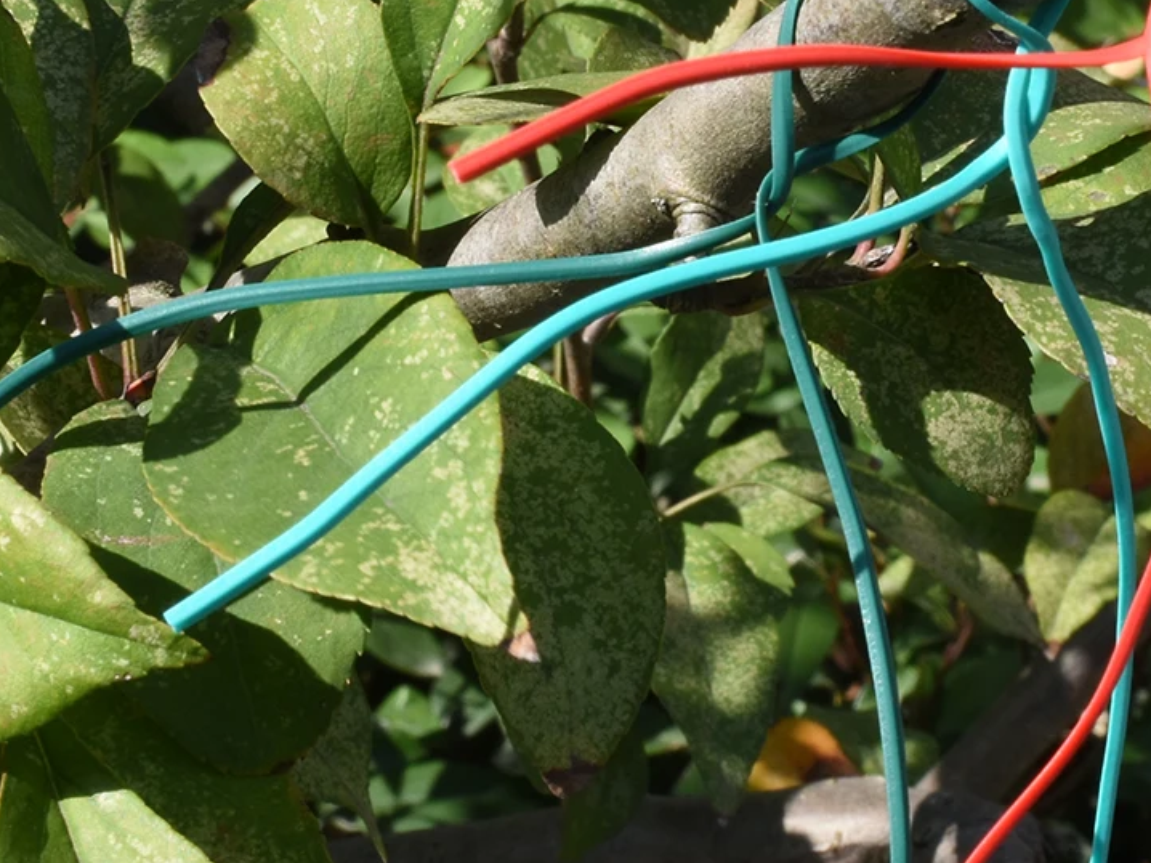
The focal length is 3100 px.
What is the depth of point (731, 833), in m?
0.590
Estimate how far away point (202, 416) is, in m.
0.375
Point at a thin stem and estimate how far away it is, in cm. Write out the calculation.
Location: (117, 263)
Edges: (105, 151), (132, 388)
Apparent size = sqrt((132 - 105)**2 + (388 - 151)**2) = 239 px
Actual size ~ 3.4 cm
Depth = focal length * actual size / apparent size = 3100 * 3.4 / 239 = 44.1 cm
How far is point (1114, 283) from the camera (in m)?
0.407
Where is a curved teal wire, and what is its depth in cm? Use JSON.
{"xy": [868, 618], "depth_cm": 38.5}
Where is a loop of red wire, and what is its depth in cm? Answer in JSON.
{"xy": [1001, 61], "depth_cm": 34.5}
